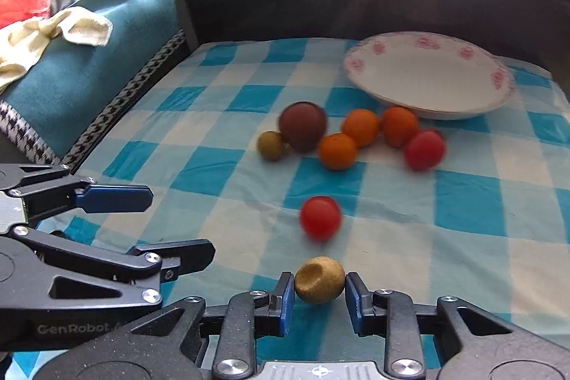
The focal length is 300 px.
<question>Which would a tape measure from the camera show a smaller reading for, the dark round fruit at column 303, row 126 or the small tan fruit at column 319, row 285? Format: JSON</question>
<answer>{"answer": "the small tan fruit"}</answer>
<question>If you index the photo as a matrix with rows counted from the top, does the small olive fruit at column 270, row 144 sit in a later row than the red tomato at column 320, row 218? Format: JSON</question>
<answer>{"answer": "no"}</answer>
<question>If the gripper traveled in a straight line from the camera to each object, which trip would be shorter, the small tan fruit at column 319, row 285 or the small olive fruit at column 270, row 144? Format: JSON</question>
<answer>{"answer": "the small tan fruit"}</answer>
